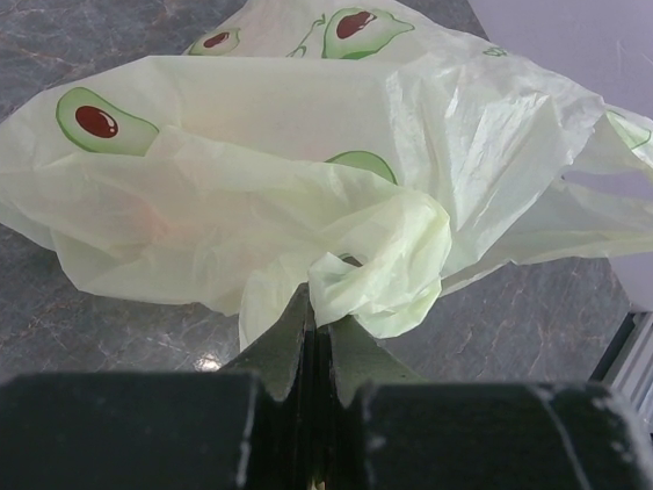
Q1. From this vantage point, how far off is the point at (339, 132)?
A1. about 0.175 meters

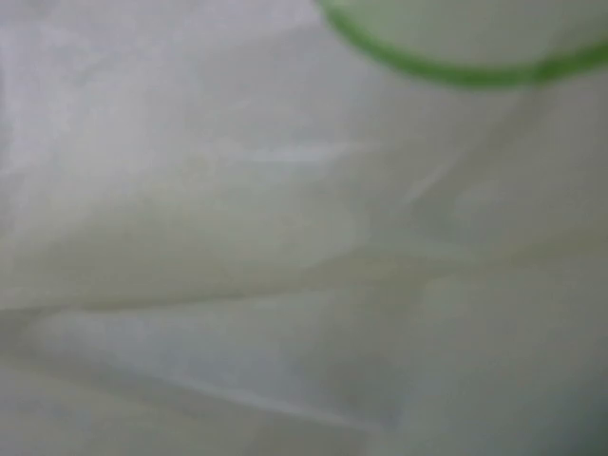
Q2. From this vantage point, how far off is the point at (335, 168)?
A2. about 0.167 meters

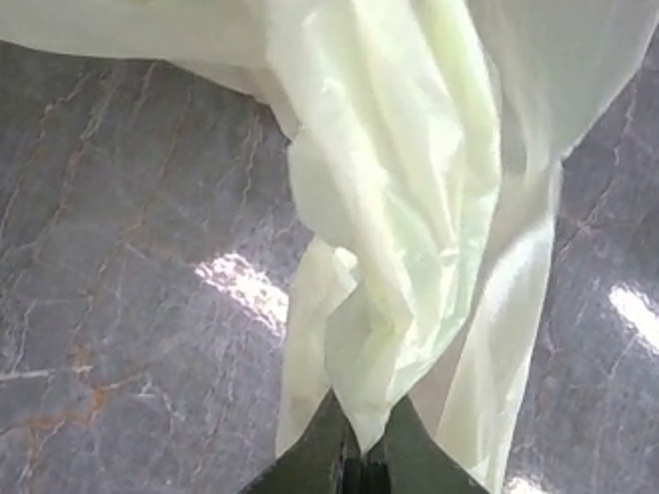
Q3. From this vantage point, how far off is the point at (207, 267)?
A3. about 0.335 meters

